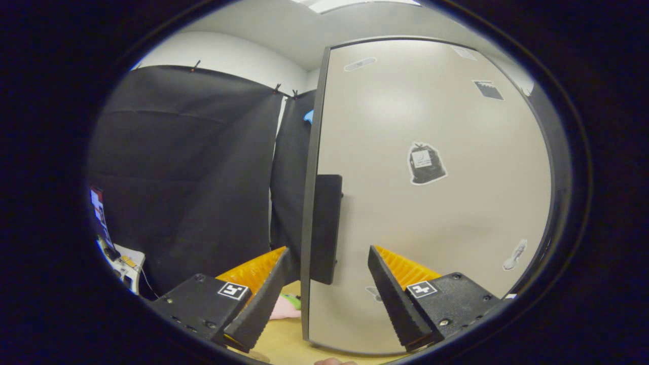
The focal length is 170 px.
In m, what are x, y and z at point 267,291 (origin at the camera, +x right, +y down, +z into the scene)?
(-0.037, 0.076, 0.078)

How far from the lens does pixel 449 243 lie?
115 millimetres

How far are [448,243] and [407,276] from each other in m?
0.072

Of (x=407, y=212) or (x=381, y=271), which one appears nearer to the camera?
(x=381, y=271)

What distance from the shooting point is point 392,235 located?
0.485 ft

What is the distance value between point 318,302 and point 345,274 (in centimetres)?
8.0

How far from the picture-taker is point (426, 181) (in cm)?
13.6

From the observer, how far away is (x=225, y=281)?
0.234 feet

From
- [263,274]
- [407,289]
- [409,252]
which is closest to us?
[407,289]

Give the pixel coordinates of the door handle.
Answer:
(324, 228)

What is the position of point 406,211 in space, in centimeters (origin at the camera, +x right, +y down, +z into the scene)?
(8.0, 2.8, 14.4)

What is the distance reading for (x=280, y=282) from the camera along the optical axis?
10.5cm

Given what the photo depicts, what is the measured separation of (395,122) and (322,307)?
296 millimetres

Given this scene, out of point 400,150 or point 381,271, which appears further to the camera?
point 400,150

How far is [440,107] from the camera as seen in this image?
129 millimetres

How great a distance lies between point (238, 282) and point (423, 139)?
8.37 inches

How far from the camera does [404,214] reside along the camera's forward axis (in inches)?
5.68

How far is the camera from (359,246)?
0.540 feet
